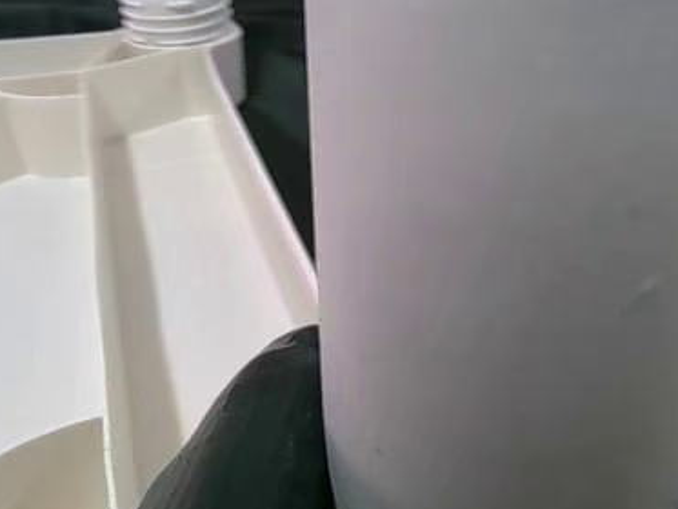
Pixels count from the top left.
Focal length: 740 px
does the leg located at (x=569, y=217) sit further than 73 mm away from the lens Nope.
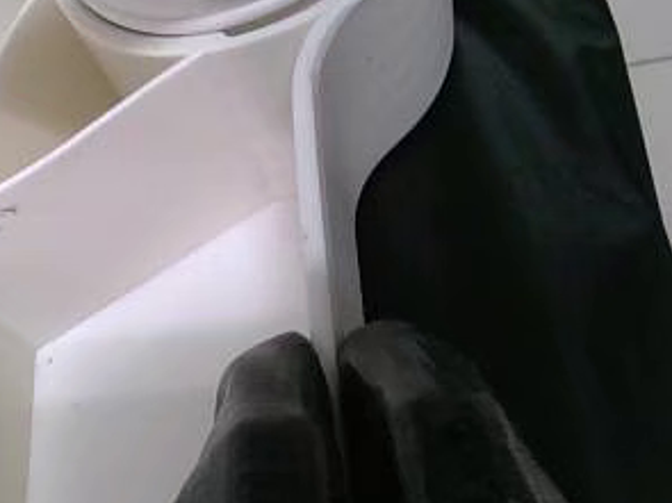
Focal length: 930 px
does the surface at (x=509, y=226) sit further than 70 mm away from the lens Yep.
